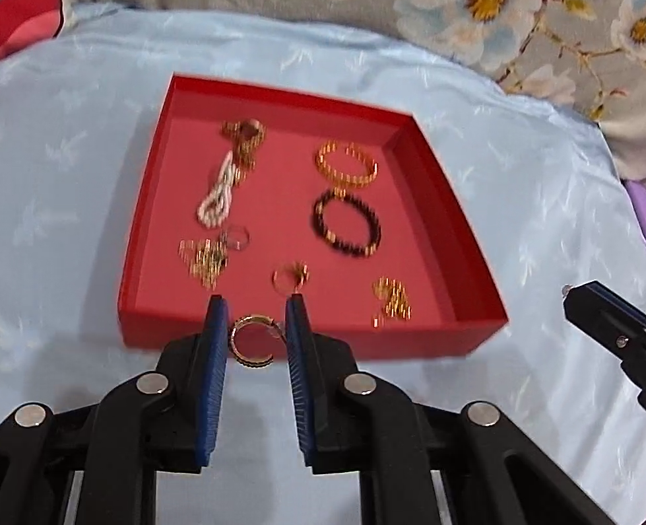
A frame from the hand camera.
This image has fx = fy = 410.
Comparing how far the spot at column 261, row 381 and the spot at column 321, row 173 are from the camera, the nearer is the spot at column 261, row 381.
Comparing how far the spot at column 178, row 269 and the spot at column 555, row 76 are from the camera, the nearer is the spot at column 178, row 269.
Comparing how far the spot at column 78, row 405 and the spot at column 262, row 18 are from the camera, the nearer is the spot at column 78, row 405.
Relative to the camera, the spot at column 247, row 34 sits at a depth of 0.446 m.
The segment joining the spot at column 261, row 381 and the spot at column 262, row 18 has a length of 0.457 m.
Measured in 3D, the distance from the spot at column 247, row 34 to the spot at column 178, row 269 is 0.346 m.
The straight-line distance between the spot at column 78, row 405 and the spot at column 321, row 173 is 0.276 m.
